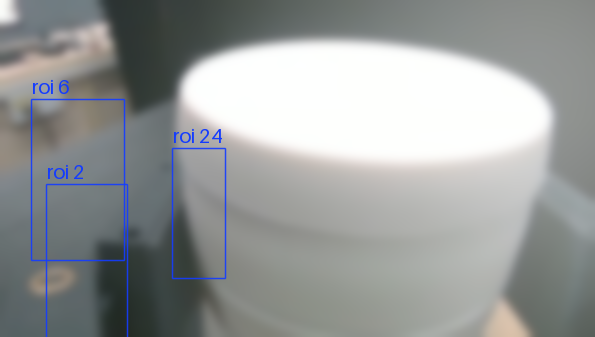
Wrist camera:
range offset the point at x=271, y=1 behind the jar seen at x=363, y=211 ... 4.3 feet
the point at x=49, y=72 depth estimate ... 4.6 feet
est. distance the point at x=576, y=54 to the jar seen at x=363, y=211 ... 3.9 feet
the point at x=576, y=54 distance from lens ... 3.5 feet
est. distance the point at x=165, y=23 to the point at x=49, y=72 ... 1.2 feet
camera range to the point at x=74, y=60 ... 4.8 feet
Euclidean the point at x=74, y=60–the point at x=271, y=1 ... 2.1 feet
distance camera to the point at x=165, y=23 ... 4.8 feet
